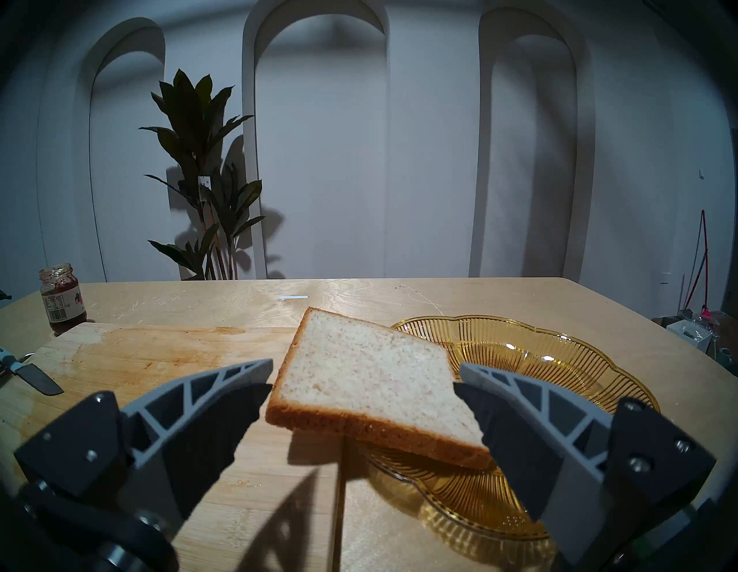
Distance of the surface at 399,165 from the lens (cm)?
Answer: roughly 151.0 cm
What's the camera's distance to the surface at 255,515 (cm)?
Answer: roughly 11.2 cm
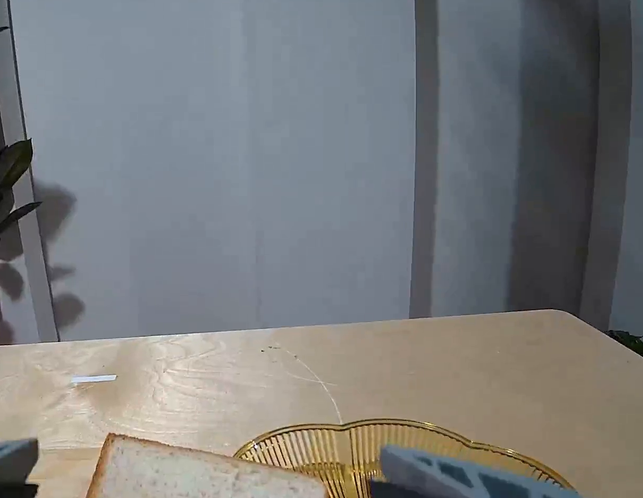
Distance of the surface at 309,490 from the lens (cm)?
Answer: roughly 27.6 cm
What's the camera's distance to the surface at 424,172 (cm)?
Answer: roughly 194.9 cm
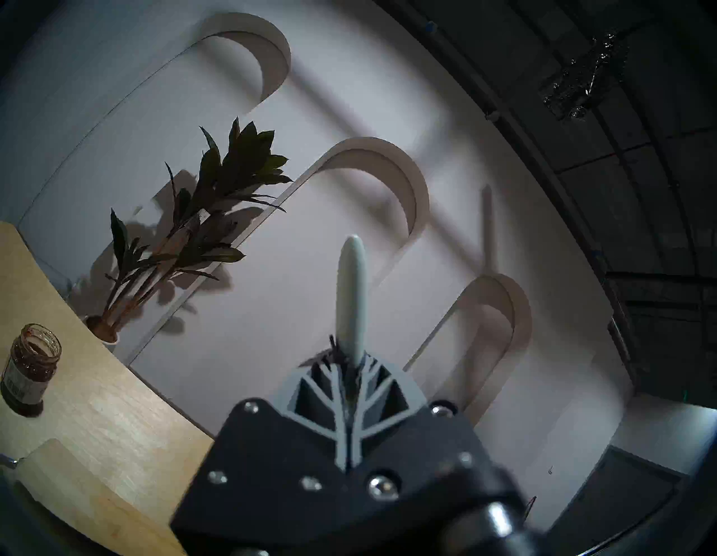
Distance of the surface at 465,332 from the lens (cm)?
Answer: roughly 211.5 cm
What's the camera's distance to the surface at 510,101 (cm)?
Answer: roughly 307.1 cm
